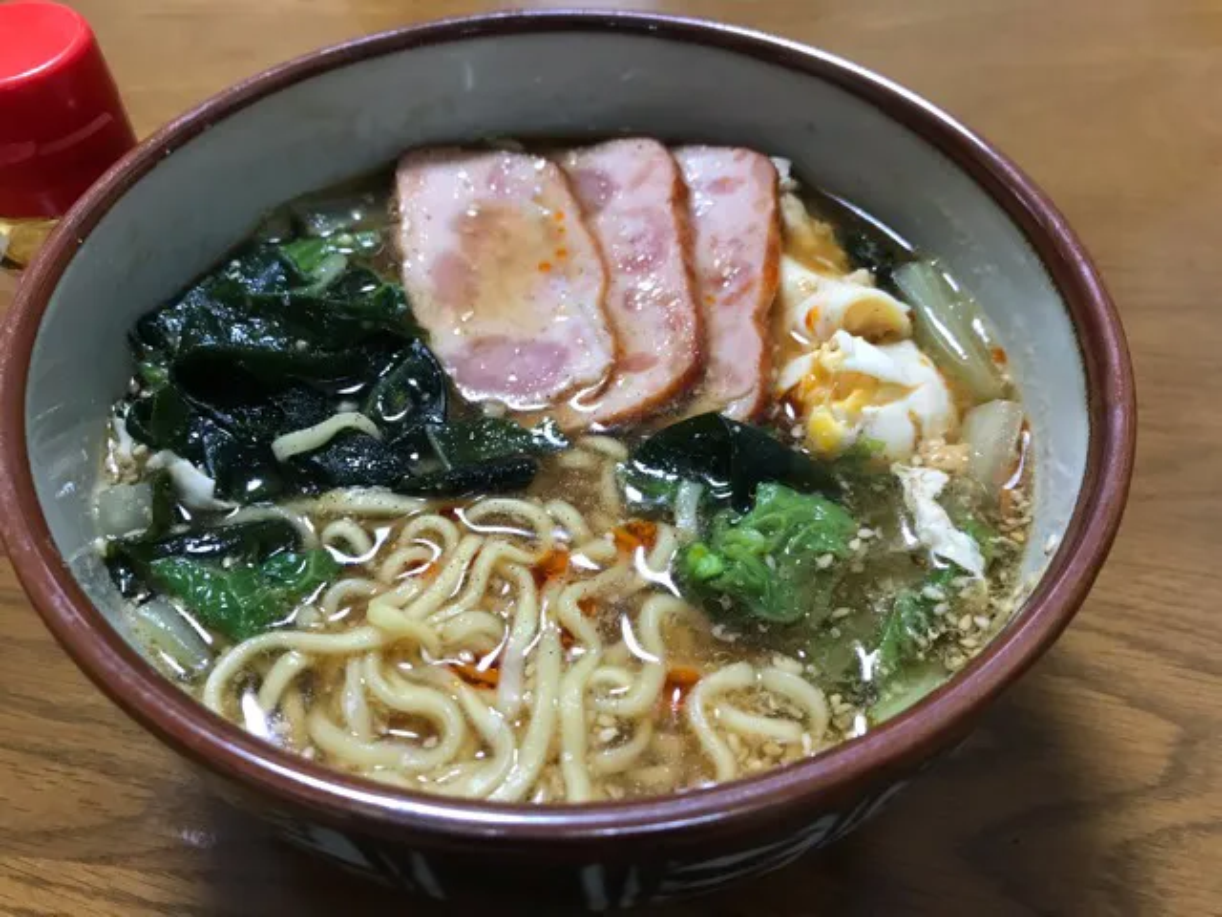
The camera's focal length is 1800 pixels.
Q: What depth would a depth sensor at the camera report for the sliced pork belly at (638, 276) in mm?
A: The sliced pork belly at (638, 276) sits 338 mm from the camera.
